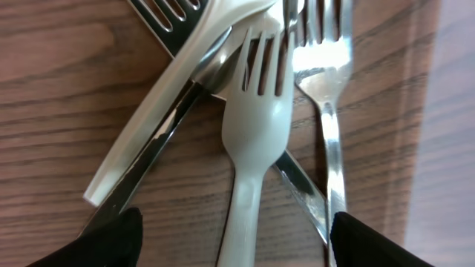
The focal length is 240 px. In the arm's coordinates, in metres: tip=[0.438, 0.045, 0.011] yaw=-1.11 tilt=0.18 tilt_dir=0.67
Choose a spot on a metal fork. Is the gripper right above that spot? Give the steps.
Metal fork: at (172, 35)
Going straight down, the gripper lands at: (237, 196)
Error right in the picture: about -0.027 m
Error up in the picture: about 0.070 m
Picture right, in the arm's axes = (cos(yaw), sin(yaw)) = (cos(-1.11), sin(-1.11)) = (0.445, -0.896)
Picture up, in the arm's axes = (-sin(yaw), cos(yaw)) = (0.896, 0.445)
Move = error right * picture right + error up * picture up = -0.027 * (0.445, -0.896) + 0.070 * (0.896, 0.445) = (0.051, 0.055) m
Goal = tip + move = (0.438, 0.045) + (0.051, 0.055) = (0.489, 0.100) m
Distance to move = sqrt(0.051^2 + 0.055^2) = 0.075 m
Lined up (within 0.02 m)? 0.075 >= 0.02, so no
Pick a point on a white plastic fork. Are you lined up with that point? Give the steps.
White plastic fork: at (257, 114)
Going straight down, the gripper lands at: (237, 196)
Error right in the picture: about 0.007 m
Error up in the picture: about 0.041 m
Picture right, in the arm's axes = (cos(yaw), sin(yaw)) = (cos(-1.11), sin(-1.11)) = (0.445, -0.896)
Picture up, in the arm's axes = (-sin(yaw), cos(yaw)) = (0.896, 0.445)
Move = error right * picture right + error up * picture up = 0.007 * (0.445, -0.896) + 0.041 * (0.896, 0.445) = (0.040, 0.012) m
Goal = tip + move = (0.438, 0.045) + (0.040, 0.012) = (0.478, 0.057) m
Distance to move = sqrt(0.040^2 + 0.012^2) = 0.042 m
Lined up (within 0.02 m)? 0.042 >= 0.02, so no
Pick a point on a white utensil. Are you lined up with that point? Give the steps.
White utensil: at (225, 11)
Going straight down, the gripper lands at: (237, 196)
Error right in the picture: about -0.006 m
Error up in the picture: about 0.079 m
Picture right, in the arm's axes = (cos(yaw), sin(yaw)) = (cos(-1.11), sin(-1.11)) = (0.445, -0.896)
Picture up, in the arm's axes = (-sin(yaw), cos(yaw)) = (0.896, 0.445)
Move = error right * picture right + error up * picture up = -0.006 * (0.445, -0.896) + 0.079 * (0.896, 0.445) = (0.068, 0.041) m
Goal = tip + move = (0.438, 0.045) + (0.068, 0.041) = (0.506, 0.086) m
Distance to move = sqrt(0.068^2 + 0.041^2) = 0.079 m
Lined up (within 0.02 m)? 0.079 >= 0.02, so no
